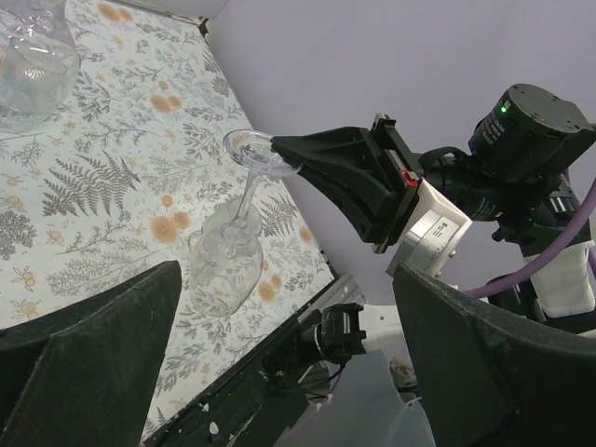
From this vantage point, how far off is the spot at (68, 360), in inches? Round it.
Close to 3in.
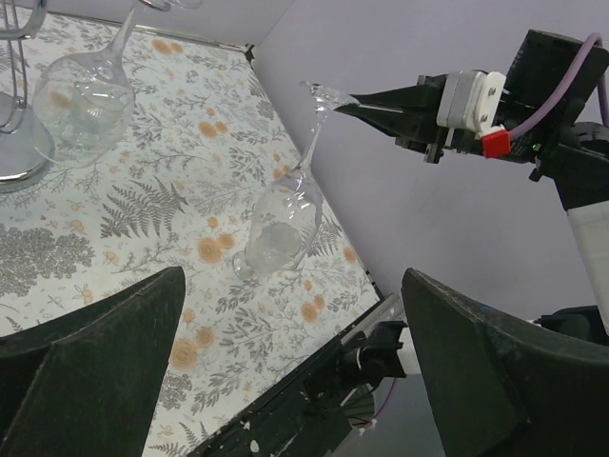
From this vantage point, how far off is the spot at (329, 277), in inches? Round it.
Close to 31in.
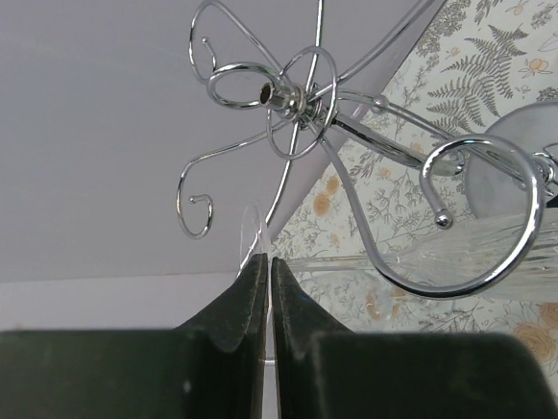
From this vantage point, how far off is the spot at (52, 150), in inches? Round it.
Close to 18in.
